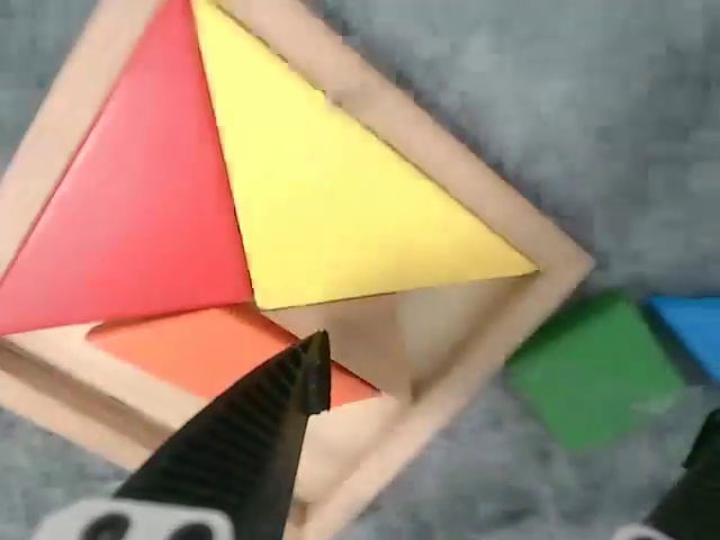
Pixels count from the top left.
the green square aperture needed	1.4 inches
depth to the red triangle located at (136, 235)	4.7 inches
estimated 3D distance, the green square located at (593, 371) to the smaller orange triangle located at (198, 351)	4.1 inches
